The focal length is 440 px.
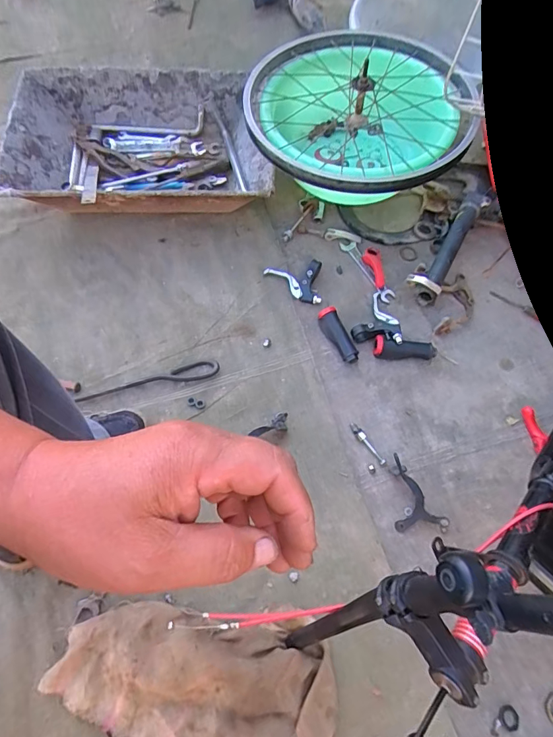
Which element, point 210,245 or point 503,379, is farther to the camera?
point 210,245

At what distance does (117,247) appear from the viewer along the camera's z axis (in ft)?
2.76

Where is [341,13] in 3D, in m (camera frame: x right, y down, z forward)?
(0.149, -0.812, 1.009)

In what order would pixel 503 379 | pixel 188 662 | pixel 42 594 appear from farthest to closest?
pixel 503 379, pixel 42 594, pixel 188 662

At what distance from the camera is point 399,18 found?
3.042ft

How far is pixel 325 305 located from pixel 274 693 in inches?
22.61

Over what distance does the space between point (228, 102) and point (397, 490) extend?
0.78 metres

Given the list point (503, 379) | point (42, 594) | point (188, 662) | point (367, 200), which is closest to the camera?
point (188, 662)

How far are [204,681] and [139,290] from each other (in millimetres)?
610

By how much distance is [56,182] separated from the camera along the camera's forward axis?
0.85 metres

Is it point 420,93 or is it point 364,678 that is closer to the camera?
point 364,678

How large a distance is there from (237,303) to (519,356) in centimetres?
49.9

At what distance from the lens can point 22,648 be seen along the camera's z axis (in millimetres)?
596

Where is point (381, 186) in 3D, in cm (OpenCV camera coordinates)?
(16.4, -28.4, 68.8)

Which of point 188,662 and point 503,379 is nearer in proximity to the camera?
point 188,662

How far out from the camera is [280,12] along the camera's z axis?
949mm

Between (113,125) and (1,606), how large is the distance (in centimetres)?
86.6

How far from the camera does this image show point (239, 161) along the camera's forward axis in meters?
0.85

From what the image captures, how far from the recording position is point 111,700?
1.855ft

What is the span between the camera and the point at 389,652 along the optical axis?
0.59 metres

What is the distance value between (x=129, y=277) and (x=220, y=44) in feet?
1.89

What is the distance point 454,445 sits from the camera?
2.327 feet

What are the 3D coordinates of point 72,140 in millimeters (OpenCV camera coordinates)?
(-405, -455, 879)
